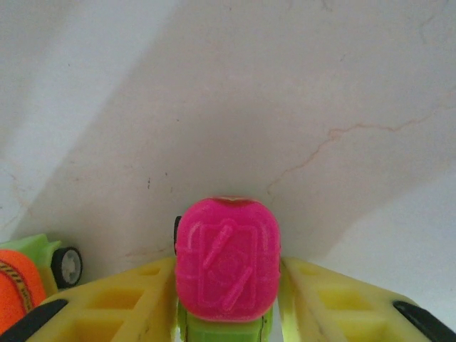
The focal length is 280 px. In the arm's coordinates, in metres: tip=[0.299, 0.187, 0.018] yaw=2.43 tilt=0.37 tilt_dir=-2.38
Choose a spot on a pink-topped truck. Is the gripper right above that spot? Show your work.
Pink-topped truck: pixel (226, 266)
Where the gripper would land: (230, 271)
Error right in the image ≈ -0.002 m
Error up in the image ≈ 0.011 m
Image right, in the arm's axes = (cos(yaw), sin(yaw)) = (cos(2.43), sin(2.43)) = (-0.757, 0.653)
Image up, in the arm's axes = (-sin(yaw), cos(yaw)) = (-0.653, -0.757)
Move = error right × image right + error up × image up = -0.002 × (-0.757, 0.653) + 0.011 × (-0.653, -0.757) = (-0.006, -0.010) m
New position = tip + move = (0.299, 0.187) + (-0.006, -0.010) = (0.293, 0.177) m
Length of the move = √((-0.006)² + (-0.010)²) = 0.012 m
Lined up (within 0.02 m)? 0.012 < 0.02, so yes
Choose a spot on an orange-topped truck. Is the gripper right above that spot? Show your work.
Orange-topped truck: pixel (18, 285)
Where the gripper would land: (230, 271)
Error right in the image ≈ -0.053 m
Error up in the image ≈ 0.008 m, ignoring height (the point only appears below the landing spot because of the viewpoint)
Image right, in the arm's axes = (cos(yaw), sin(yaw)) = (cos(2.43), sin(2.43)) = (-0.757, 0.653)
Image up, in the arm's axes = (-sin(yaw), cos(yaw)) = (-0.653, -0.757)
Move = error right × image right + error up × image up = -0.053 × (-0.757, 0.653) + 0.008 × (-0.653, -0.757) = (0.035, -0.041) m
New position = tip + move = (0.299, 0.187) + (0.035, -0.041) = (0.334, 0.146) m
Length of the move = √(0.035² + (-0.041)²) = 0.054 m
Lined up (within 0.02 m)? 0.054 ≥ 0.02, so no
